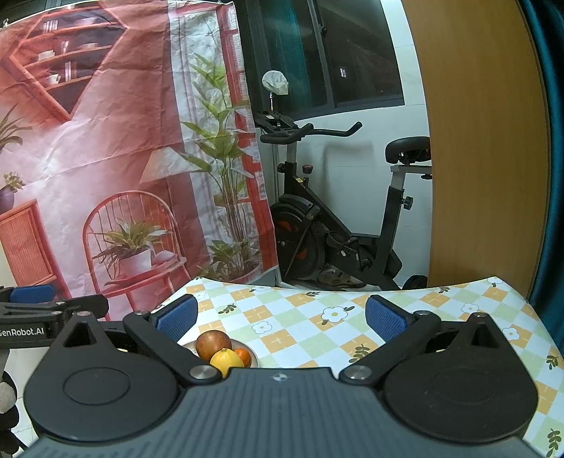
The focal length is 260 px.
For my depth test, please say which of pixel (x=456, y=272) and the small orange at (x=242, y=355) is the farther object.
pixel (x=456, y=272)
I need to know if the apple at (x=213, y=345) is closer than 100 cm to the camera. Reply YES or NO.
YES
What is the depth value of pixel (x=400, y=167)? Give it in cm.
91.8
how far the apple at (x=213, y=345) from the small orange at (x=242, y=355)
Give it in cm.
5.4
